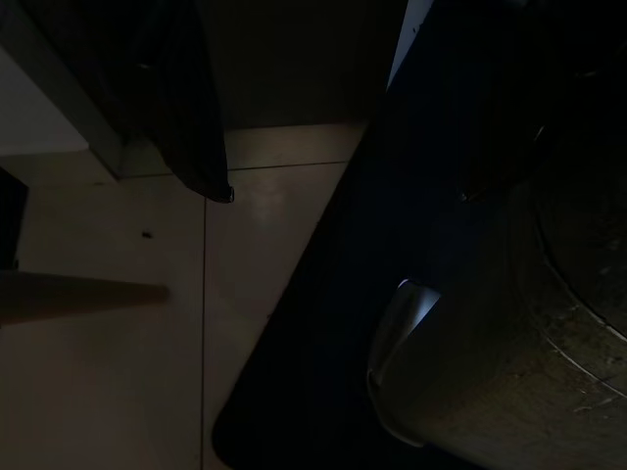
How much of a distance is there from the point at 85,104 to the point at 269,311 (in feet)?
1.526

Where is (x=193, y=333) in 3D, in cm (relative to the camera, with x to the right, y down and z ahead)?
(-18.7, 14.3, 60.2)

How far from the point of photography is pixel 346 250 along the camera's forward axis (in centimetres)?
65.5

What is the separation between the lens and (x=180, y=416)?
1.831 ft

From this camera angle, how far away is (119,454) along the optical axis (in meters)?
0.537

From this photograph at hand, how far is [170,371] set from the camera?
57.8cm

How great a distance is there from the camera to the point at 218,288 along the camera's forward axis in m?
0.630

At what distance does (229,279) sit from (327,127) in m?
0.359

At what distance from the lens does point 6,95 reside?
540 mm

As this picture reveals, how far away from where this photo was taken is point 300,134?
29.96 inches

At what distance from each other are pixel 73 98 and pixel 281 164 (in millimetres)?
353

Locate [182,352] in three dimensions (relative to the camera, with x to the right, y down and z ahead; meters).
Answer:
(-0.200, 0.170, 0.589)

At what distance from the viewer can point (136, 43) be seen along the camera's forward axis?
2.69 inches

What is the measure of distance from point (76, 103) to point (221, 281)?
37.3 centimetres

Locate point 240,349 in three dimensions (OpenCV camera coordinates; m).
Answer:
(-0.113, 0.166, 0.597)

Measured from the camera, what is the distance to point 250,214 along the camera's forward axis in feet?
2.238

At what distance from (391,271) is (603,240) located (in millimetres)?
560

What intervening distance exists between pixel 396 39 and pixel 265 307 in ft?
1.554
